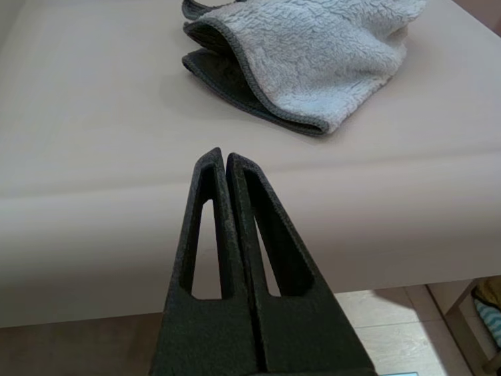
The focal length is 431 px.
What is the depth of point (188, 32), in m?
0.262
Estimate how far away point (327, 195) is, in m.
0.210
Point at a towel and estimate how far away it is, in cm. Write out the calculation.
Location: (310, 51)
Edges: (201, 80), (413, 19)
Apparent size = sqrt((413 - 201)**2 + (80 - 19)**2) = 221 px
Physical size ~ 13.4 cm
Distance = focal length * physical size / apparent size = 431 * 13.4 / 221 = 26.1 cm
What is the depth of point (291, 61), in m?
0.244
